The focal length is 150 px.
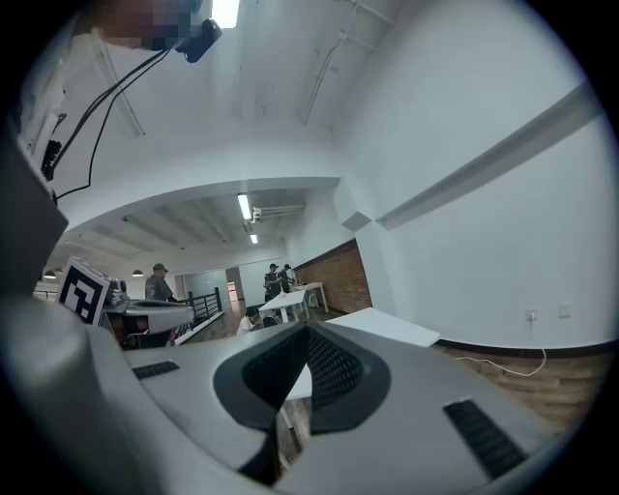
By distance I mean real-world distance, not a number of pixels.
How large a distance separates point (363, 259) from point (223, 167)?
6.194ft

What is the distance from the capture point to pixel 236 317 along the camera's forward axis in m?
4.139

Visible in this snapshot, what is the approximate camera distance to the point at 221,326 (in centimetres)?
344.4

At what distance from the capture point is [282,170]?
1443 mm

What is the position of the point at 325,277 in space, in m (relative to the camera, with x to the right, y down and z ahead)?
(0.353, 0.745, 3.341)

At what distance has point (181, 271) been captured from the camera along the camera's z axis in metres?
4.511

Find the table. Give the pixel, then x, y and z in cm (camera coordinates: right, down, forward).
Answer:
[387,326], at (36.4, 38.0, 59.3)

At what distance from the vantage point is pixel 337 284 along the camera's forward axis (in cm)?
284.9

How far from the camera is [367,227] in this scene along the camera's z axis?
1633mm

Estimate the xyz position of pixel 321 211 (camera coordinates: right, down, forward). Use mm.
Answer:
(221, -682, 2801)

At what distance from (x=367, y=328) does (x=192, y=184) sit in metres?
1.794

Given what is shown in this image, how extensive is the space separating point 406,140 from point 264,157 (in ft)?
4.567

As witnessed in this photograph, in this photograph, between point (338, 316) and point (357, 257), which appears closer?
point (357, 257)

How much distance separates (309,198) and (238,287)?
4.337 metres

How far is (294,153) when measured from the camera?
153.6 centimetres

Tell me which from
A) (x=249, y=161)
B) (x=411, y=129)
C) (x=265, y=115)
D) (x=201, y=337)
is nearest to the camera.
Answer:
(x=411, y=129)

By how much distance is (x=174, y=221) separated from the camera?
3221 millimetres

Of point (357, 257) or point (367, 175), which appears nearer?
point (367, 175)
